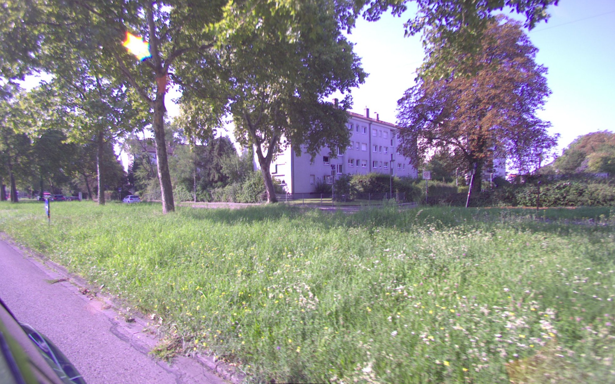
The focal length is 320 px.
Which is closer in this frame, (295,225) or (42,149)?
(295,225)

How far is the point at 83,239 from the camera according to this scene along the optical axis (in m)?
7.60

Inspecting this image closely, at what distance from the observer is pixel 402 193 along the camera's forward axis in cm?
3602

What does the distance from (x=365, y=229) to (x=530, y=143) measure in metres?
25.0

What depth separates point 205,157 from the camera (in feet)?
158

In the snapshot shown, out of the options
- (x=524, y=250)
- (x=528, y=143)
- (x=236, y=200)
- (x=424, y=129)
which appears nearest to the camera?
(x=524, y=250)

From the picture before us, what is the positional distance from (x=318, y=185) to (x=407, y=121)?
22.6 m

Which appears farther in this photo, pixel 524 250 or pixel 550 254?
pixel 524 250

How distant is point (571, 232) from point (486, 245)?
2395 mm

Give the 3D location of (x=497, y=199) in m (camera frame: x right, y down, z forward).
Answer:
(13.32, 0.56, 21.85)

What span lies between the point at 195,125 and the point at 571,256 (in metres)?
33.0

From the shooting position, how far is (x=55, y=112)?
21162 mm

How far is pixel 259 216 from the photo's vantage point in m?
10.3

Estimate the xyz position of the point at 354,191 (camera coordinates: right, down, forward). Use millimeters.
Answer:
(5715, 28, 35027)

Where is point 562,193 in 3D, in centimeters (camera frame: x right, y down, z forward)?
(1576, 16, 1941)

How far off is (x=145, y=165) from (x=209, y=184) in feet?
89.0

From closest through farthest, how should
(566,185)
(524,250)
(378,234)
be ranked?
(524,250), (378,234), (566,185)

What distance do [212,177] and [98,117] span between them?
82.5ft

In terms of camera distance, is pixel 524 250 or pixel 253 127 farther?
pixel 253 127

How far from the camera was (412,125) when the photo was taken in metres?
24.4

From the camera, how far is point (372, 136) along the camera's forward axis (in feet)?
184

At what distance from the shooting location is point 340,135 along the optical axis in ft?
102

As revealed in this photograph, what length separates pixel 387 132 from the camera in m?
60.0
